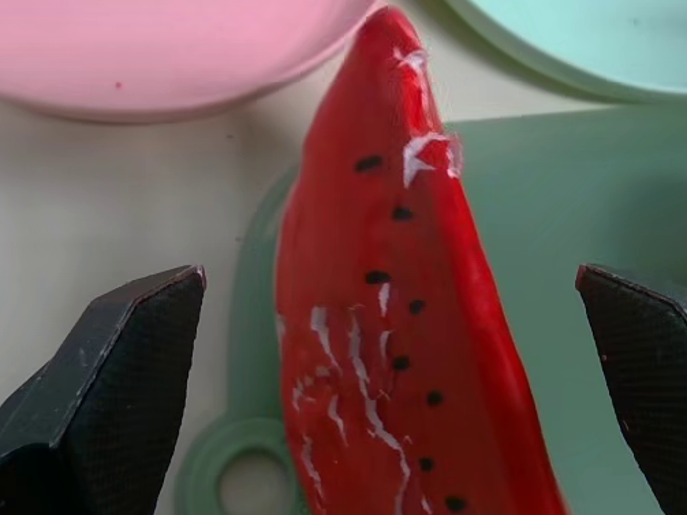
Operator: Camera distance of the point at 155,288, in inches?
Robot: 3.1 in.
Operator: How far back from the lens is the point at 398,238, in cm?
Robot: 9.4 cm.
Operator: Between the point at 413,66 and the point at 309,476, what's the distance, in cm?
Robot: 9.3 cm.
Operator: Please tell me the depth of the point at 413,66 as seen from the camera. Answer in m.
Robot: 0.090 m.
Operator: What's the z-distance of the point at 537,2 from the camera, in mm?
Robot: 236 mm.
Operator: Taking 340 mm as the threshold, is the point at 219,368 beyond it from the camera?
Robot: Nope.
